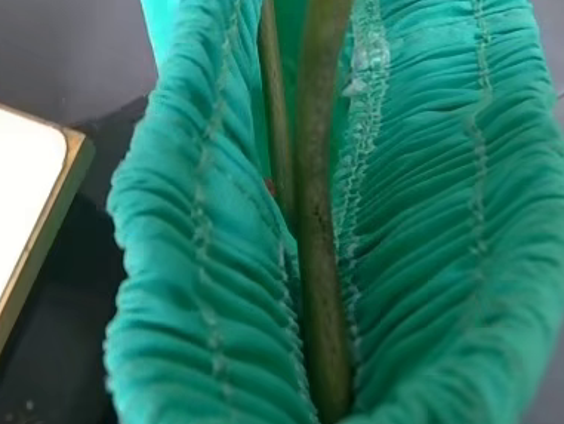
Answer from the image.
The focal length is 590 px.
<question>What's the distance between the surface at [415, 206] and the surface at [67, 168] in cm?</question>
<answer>27 centimetres</answer>
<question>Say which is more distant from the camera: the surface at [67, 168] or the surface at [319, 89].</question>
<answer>The surface at [67, 168]</answer>
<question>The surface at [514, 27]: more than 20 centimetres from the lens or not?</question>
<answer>Nope</answer>
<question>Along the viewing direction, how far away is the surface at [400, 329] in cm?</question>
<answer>8 centimetres</answer>
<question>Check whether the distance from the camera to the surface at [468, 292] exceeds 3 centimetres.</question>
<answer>Yep</answer>
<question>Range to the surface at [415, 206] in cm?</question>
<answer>9 centimetres</answer>
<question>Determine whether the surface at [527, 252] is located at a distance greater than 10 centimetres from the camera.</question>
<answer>Nope</answer>
